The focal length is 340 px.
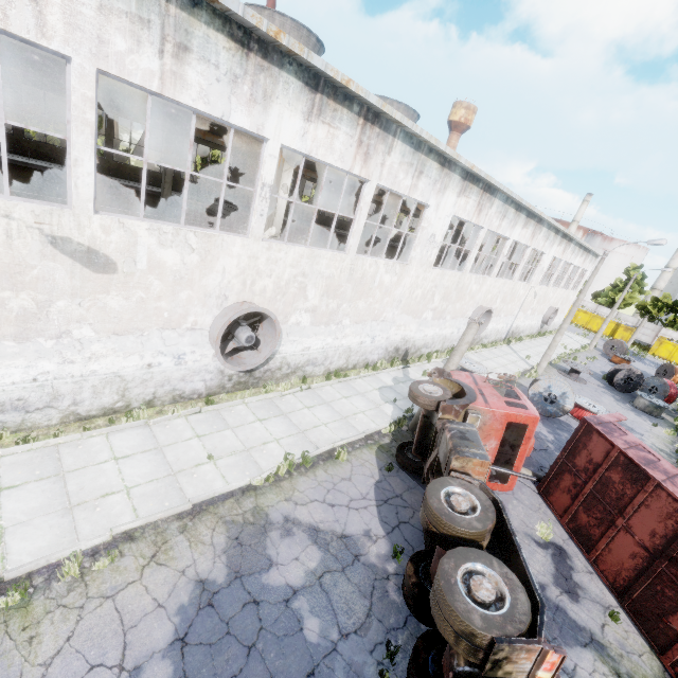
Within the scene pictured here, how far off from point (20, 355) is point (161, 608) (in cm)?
604

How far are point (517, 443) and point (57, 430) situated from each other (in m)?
12.8

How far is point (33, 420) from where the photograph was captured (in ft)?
26.9

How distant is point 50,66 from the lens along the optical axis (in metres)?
17.8

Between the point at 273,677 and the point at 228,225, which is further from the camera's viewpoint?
the point at 228,225

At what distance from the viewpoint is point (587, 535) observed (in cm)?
972

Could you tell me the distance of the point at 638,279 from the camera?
55.1 m

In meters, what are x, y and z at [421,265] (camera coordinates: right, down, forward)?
(3.92, -3.52, 16.19)

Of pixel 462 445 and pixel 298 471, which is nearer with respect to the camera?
pixel 462 445

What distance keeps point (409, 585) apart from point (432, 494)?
2137 mm

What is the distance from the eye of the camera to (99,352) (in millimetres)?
8484

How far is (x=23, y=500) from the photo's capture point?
6.77m

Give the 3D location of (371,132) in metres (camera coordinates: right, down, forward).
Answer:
(1.04, -6.60, 10.86)

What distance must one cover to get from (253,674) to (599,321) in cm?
6209

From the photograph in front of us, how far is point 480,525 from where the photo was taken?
5883 mm

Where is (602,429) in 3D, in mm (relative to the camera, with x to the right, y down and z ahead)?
(8002, 2753, 10305)

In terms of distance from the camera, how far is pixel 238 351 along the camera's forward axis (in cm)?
1166

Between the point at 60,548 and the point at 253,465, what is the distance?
13.6 ft

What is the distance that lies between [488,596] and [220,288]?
9.11m

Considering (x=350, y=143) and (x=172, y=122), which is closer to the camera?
(x=350, y=143)

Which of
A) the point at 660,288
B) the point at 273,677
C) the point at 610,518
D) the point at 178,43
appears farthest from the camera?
the point at 660,288

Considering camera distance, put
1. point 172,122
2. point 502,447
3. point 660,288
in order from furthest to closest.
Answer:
1. point 660,288
2. point 172,122
3. point 502,447

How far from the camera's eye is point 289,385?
42.7ft
